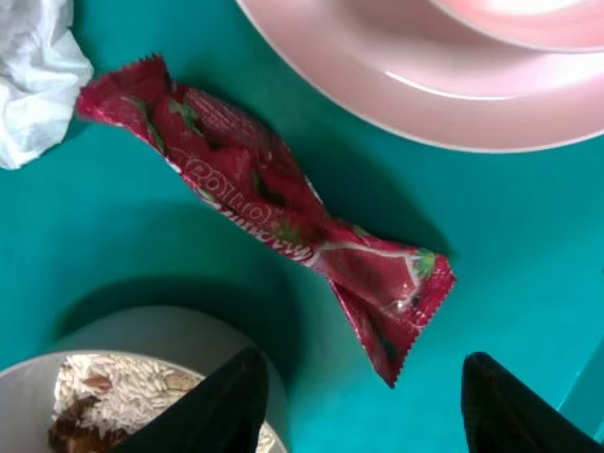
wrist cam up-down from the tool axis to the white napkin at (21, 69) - Up by 2.3in.
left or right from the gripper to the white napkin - Left.
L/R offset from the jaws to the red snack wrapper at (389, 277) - Right by 0.3in.
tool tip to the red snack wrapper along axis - 2.2in.
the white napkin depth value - 4.8in.
